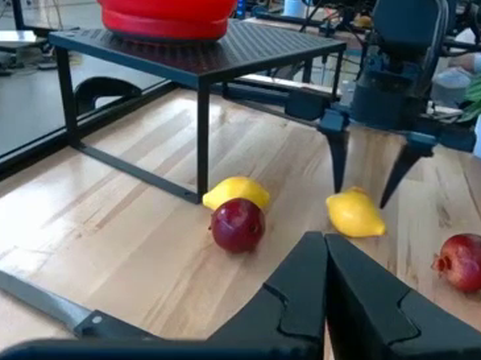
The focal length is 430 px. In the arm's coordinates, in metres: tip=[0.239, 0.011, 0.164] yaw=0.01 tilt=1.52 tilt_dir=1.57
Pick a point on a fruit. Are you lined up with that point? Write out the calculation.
Fruit: at (465, 263)
Spot straight below the gripper: below the image
Offset right in the image ≈ 0.160 m
Offset up in the image ≈ 0.208 m
Image right, in the arm's axes = (cos(yaw), sin(yaw)) = (cos(0.01), sin(0.01)) = (1.000, 0.010)
Image up, in the arm's axes = (-sin(yaw), cos(yaw)) = (-0.010, 1.000)
Move = offset right * image right + offset up * image up = 0.160 * (1.000, 0.010) + 0.208 * (-0.010, 1.000) = (0.158, 0.210) m
New position = tip + move = (0.239, 0.011) + (0.158, 0.210) = (0.397, 0.221) m
Length of the move = sqrt(0.158^2 + 0.210^2) = 0.263 m
Lined up (within 0.02 m)? 0.263 >= 0.02, so no
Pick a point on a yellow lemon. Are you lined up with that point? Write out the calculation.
Yellow lemon: at (353, 214)
Spot straight below the gripper: below the image
Offset right in the image ≈ 0.076 m
Offset up in the image ≈ 0.275 m
Image right, in the arm's axes = (cos(yaw), sin(yaw)) = (cos(0.01), sin(0.01)) = (1.000, 0.010)
Image up, in the arm's axes = (-sin(yaw), cos(yaw)) = (-0.010, 1.000)
Move = offset right * image right + offset up * image up = 0.076 * (1.000, 0.010) + 0.275 * (-0.010, 1.000) = (0.073, 0.276) m
New position = tip + move = (0.239, 0.011) + (0.073, 0.276) = (0.312, 0.287) m
Length of the move = sqrt(0.073^2 + 0.276^2) = 0.285 m
Lined up (within 0.02 m)? 0.285 >= 0.02, so no
